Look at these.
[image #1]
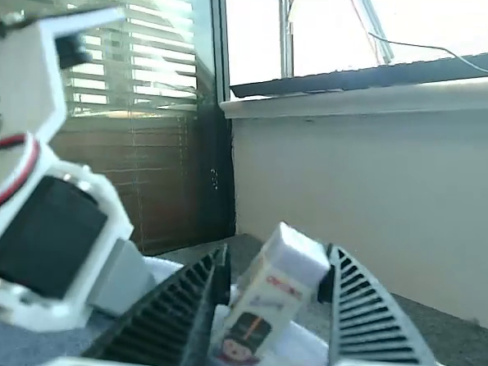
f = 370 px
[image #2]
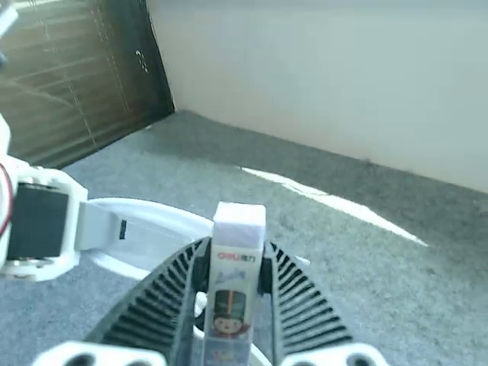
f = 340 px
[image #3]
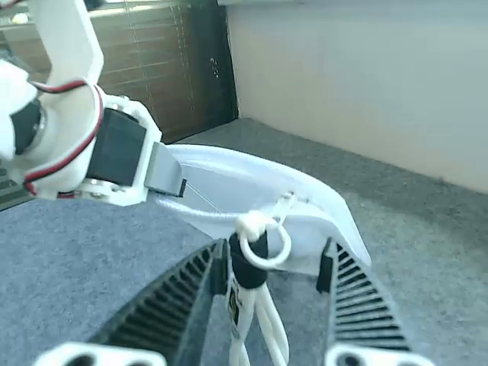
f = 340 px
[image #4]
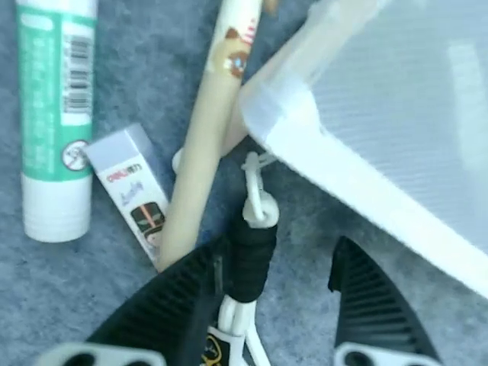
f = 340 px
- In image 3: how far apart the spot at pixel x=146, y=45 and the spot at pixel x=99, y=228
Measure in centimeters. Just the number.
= 36.1
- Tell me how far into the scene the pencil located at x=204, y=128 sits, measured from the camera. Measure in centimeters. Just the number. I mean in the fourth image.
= 10.2
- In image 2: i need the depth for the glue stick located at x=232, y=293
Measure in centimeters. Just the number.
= 11.9
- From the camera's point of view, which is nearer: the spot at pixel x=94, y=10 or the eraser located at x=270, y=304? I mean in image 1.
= eraser located at x=270, y=304
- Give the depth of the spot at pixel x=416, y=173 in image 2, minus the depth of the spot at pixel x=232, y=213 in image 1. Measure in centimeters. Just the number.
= -27.8
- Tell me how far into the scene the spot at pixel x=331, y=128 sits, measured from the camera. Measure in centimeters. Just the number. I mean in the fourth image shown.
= 11.2
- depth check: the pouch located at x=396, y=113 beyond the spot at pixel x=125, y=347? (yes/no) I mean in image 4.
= Yes.
